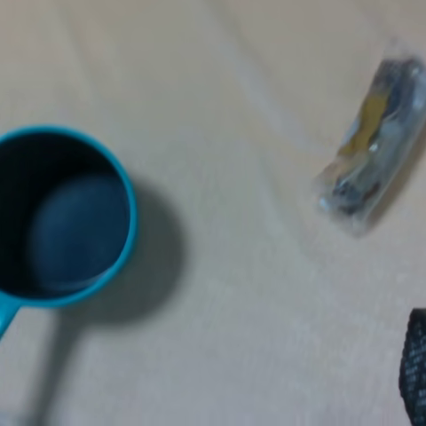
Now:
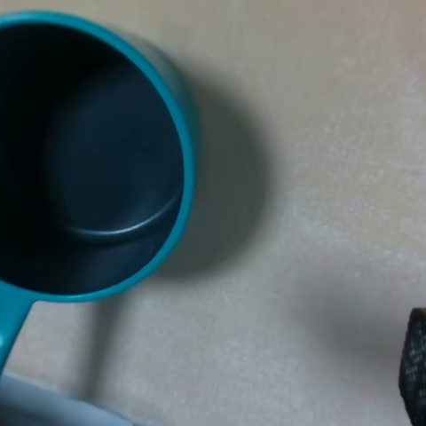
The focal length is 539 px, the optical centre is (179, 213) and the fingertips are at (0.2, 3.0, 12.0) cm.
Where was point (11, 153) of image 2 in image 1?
[7, 224]
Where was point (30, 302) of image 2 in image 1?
[17, 306]
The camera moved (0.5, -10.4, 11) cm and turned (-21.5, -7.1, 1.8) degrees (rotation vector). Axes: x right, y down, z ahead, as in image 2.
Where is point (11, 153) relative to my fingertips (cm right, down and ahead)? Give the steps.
Same point in image 1: (7, 224)
Lens distortion: small
With the camera's turn undone = (7, 224) rotated by (21.5, 7.1, -1.8) degrees = (68, 21)
Disparity in y = 21 − 153 = -132 px
Pixels from centre = 21 − 213 = -192 px
Depth = (focal length × move down − pixels from centre × move ahead) ÷ disparity = (539 × (-10.4) − (-192) × 11) ÷ (-132) = (-5605.6 − (-2112)) ÷ (-132) = -3493.6 ÷ (-132) = 26.5 cm
Right of the camera = (x − centre x) × depth ÷ focal length = (11 − 179) × 26.5 ÷ 539 = -8.3 cm
Down from the camera = (y − centre y) × depth ÷ focal length = (153 − 213) × 26.5 ÷ 539 = -2.9 cm
From the fingertips = (right, down, depth) − fingertips = (-8.3, -2.9, 26.5) − (0.2, 3.0, 12.0) = (-8.5, -5.9, 14.5) cm
Between the fingers? no
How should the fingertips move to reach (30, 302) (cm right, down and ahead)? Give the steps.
Same point in image 1: (17, 306)
Lens distortion: small
With the camera's turn undone = (17, 306) rotated by (21.5, 7.1, -1.8) degrees = (87, 105)
Disparity in y = 105 − 302 = -197 px
Pixels from centre = 105 − 213 = -108 px
Depth = (focal length × move down − pixels from centre × move ahead) ÷ disparity = (539 × (-10.4) − (-108) × 11) ÷ (-197) = (-5605.6 − (-1188)) ÷ (-197) = -4417.6 ÷ (-197) = 22.4 cm
Right of the camera = (x − centre x) × depth ÷ focal length = (30 − 179) × 22.4 ÷ 539 = -6.2 cm
Down from the camera = (y − centre y) × depth ÷ focal length = (302 − 213) × 22.4 ÷ 539 = 3.7 cm
From the fingertips = (right, down, depth) − fingertips = (-6.2, 3.7, 22.4) − (0.2, 3.0, 12.0) = (-6.4, 0.7, 10.4) cm
Between the fingers? no
